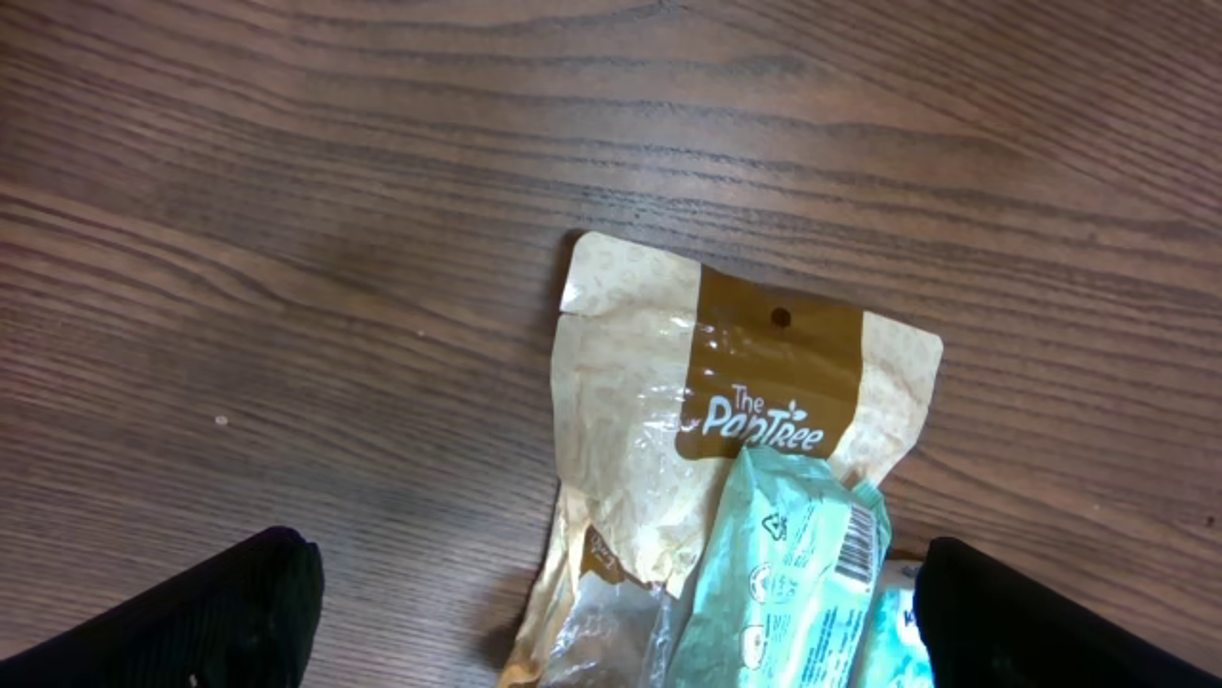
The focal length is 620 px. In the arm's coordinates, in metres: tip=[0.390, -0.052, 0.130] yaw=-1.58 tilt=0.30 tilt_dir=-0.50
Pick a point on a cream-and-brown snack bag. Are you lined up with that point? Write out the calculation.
Cream-and-brown snack bag: at (711, 362)
Where the gripper would land: (561, 388)
Error right in the picture ≈ 0.048 m
Error up in the picture ≈ 0.008 m
Picture right, in the arm's axes = (cos(yaw), sin(yaw)) = (cos(-1.58), sin(-1.58)) = (-0.009, -1.000)
Picture up, in the arm's axes = (-sin(yaw), cos(yaw)) = (1.000, -0.009)
Move = error right × picture right + error up × picture up = 0.048 × (-0.009, -1.000) + 0.008 × (1.000, -0.009) = (0.008, -0.048) m
Goal = tip + move = (0.390, -0.052) + (0.008, -0.048) = (0.398, -0.100) m
Length of the move = √(0.008² + (-0.048)²) = 0.049 m
Lined up (within 0.02 m)? 0.049 ≥ 0.02, so no
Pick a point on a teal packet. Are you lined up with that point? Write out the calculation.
Teal packet: at (799, 541)
Where the gripper would land: (561, 388)
Error right in the picture ≈ 0.075 m
Error up in the picture ≈ -0.048 m
Picture right, in the arm's axes = (cos(yaw), sin(yaw)) = (cos(-1.58), sin(-1.58)) = (-0.009, -1.000)
Picture up, in the arm's axes = (-sin(yaw), cos(yaw)) = (1.000, -0.009)
Move = error right × picture right + error up × picture up = 0.075 × (-0.009, -1.000) + (-0.048) × (1.000, -0.009) = (-0.049, -0.075) m
Goal = tip + move = (0.390, -0.052) + (-0.049, -0.075) = (0.341, -0.127) m
Length of the move = √((-0.049)² + (-0.075)²) = 0.090 m
Lined up (within 0.02 m)? 0.090 ≥ 0.02, so no
